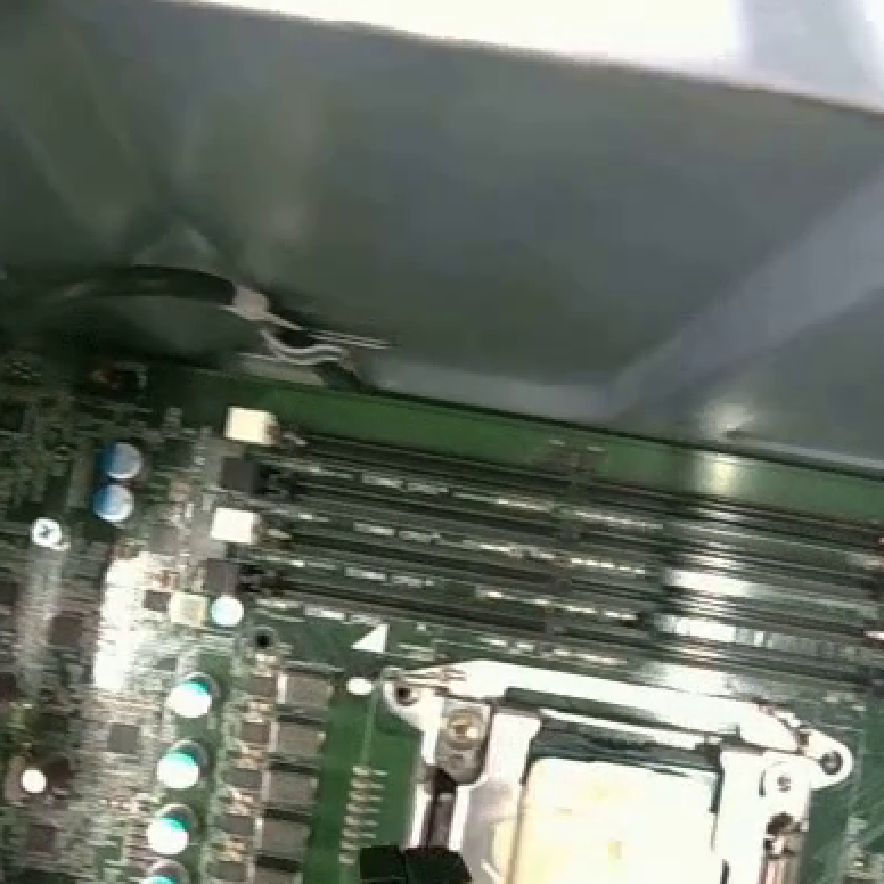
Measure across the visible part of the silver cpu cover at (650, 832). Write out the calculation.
Real size ≈ 8.1 cm
Opposite edges: (417, 795), (795, 855)
Size in pixels = √((795 - 417)² + (855 - 795)²) = 383 px
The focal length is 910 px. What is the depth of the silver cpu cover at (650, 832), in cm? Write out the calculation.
Depth = focal length · real size / size in pixels = 910 · 8.1 / 383 = 19.2 cm
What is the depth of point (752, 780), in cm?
18.9
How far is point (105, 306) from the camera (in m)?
0.16
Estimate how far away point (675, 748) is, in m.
0.19
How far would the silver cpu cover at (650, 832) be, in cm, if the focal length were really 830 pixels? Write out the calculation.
Depth = focal length · real size / size in pixels = 830 · 8.1 / 383 = 17.6 cm
